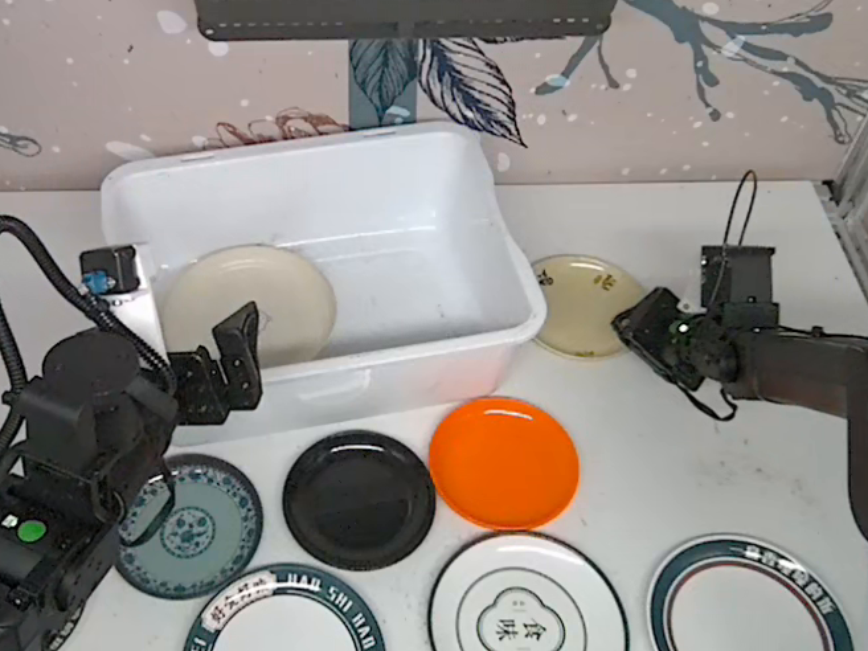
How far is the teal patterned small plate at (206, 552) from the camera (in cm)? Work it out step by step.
Physical size ≈ 13.4 cm
Edges: (146, 592), (266, 512)
Size in pixels = sqrt((266 - 146)^2 + (592 - 512)^2) = 144 px
Focal length ≈ 960 px
Depth = focal length * physical size / size in pixels = 960 * 13.4 / 144 = 89.3 cm
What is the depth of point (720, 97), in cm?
119.7
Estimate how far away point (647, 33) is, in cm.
111.9
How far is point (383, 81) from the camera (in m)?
1.185
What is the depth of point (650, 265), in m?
1.183
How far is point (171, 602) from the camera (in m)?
0.886
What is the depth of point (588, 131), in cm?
123.9
